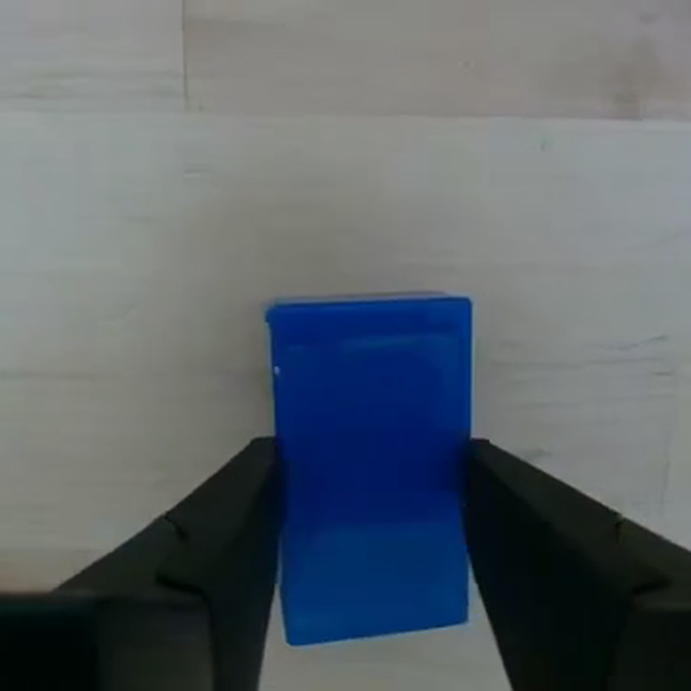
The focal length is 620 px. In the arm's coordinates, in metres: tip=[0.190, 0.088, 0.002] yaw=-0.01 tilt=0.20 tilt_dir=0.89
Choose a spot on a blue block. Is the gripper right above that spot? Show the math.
Blue block: pixel (371, 461)
Where the gripper would land: (367, 460)
Offset right in the picture ≈ 0.000 m
Offset up in the picture ≈ 0.002 m
Picture right, in the arm's axes = (cos(yaw), sin(yaw)) = (cos(-0.01), sin(-0.01)) = (1.000, -0.010)
Picture up, in the arm's axes = (-sin(yaw), cos(yaw)) = (0.010, 1.000)
Move = offset right * picture right + offset up * picture up = 0.000 * (1.000, -0.010) + 0.002 * (0.010, 1.000) = (0.000, 0.002) m
New position = tip + move = (0.190, 0.088) + (0.000, 0.002) = (0.190, 0.090) m
Distance to move = sqrt(0.000^2 + 0.002^2) = 0.002 m
Lined up (within 0.02 m)? 0.002 < 0.02, so yes
